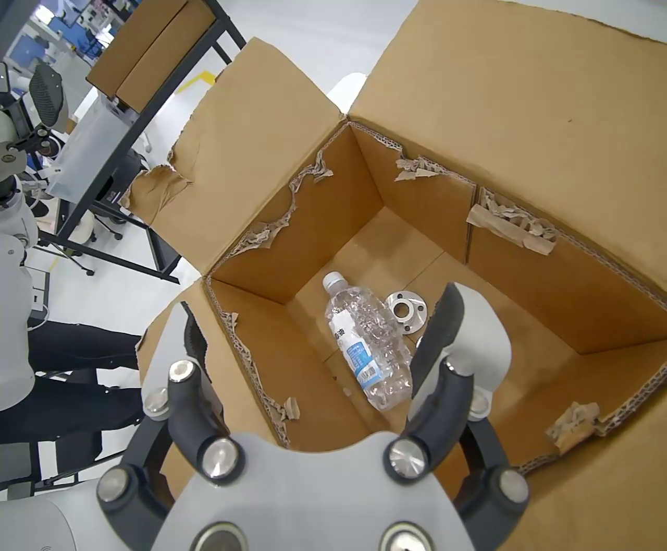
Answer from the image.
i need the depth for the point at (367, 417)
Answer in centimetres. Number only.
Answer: 31.8
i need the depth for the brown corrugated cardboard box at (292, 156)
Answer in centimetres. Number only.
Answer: 25.4
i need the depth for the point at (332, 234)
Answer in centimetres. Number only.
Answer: 36.2
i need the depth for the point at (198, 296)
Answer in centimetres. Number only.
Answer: 27.1
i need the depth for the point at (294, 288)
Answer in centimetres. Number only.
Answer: 39.7
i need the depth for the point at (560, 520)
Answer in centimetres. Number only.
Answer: 11.8
